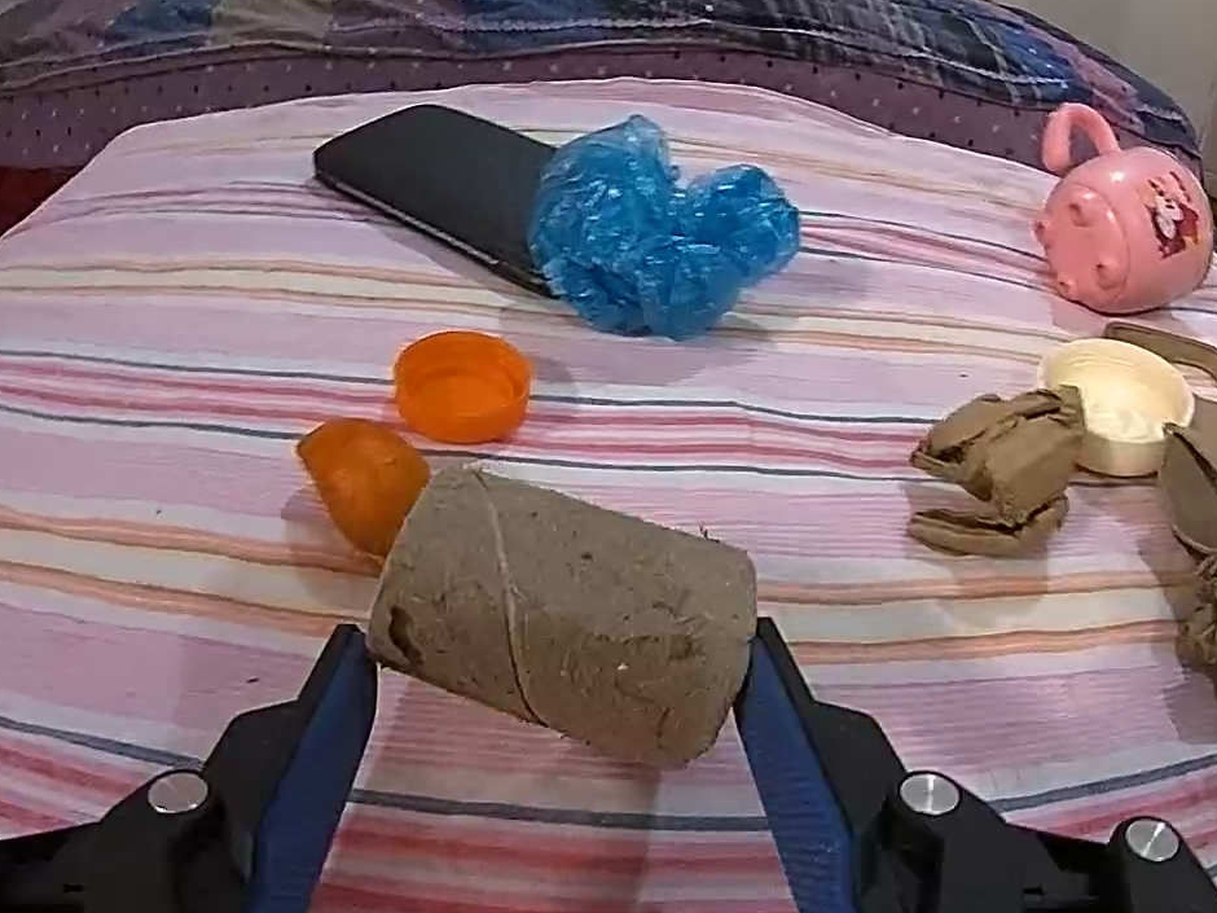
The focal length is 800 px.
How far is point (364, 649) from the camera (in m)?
0.113
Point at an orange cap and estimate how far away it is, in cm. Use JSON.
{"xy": [461, 385], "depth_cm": 23.4}
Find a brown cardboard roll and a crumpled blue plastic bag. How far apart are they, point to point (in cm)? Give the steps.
Brown cardboard roll: pixel (565, 611), depth ≈ 11.1 cm
Crumpled blue plastic bag: pixel (655, 242), depth ≈ 24.7 cm
Difference in the image plane ≈ 9.2 cm
Depth difference = 24.7 − 11.1 = 13.6 cm
Total distance = √(difference in the image plane² + depth difference²) = √(9.2² + 13.6²) = 16.4 cm
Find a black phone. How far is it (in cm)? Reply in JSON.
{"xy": [435, 184], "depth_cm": 32.3}
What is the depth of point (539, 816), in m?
0.143
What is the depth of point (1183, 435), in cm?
18.5
